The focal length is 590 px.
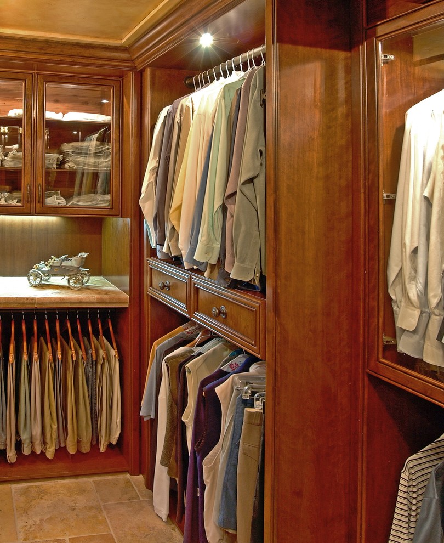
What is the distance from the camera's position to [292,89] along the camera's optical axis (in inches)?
71.6

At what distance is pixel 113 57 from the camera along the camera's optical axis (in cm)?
317

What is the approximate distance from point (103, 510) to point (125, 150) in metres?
1.92

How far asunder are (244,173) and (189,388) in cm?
102

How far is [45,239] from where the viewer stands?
3.94 metres

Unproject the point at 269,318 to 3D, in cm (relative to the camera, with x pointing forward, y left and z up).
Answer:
(185, -15, -15)

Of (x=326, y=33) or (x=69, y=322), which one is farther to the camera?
(x=69, y=322)

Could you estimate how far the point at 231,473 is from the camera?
2.04 meters

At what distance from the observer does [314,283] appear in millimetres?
1857

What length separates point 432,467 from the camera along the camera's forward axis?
182 centimetres

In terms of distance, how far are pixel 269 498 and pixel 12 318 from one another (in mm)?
2082

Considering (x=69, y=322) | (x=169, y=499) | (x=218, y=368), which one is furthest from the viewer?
(x=69, y=322)

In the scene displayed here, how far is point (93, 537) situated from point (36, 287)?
148 cm

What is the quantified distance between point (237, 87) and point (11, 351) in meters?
1.93

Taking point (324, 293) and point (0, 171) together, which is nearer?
point (324, 293)

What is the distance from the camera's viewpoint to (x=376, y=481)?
1.88 metres

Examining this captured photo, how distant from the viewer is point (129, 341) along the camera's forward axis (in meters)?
3.40

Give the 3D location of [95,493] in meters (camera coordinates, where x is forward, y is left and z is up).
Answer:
(3.21, 0.68, -1.20)

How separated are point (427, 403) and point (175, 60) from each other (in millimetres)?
1980

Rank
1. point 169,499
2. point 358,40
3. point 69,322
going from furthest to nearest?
1. point 69,322
2. point 169,499
3. point 358,40

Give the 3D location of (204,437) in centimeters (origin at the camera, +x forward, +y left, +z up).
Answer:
(225, 7, -63)

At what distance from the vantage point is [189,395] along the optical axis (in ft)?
8.21

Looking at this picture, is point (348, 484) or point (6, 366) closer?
point (348, 484)
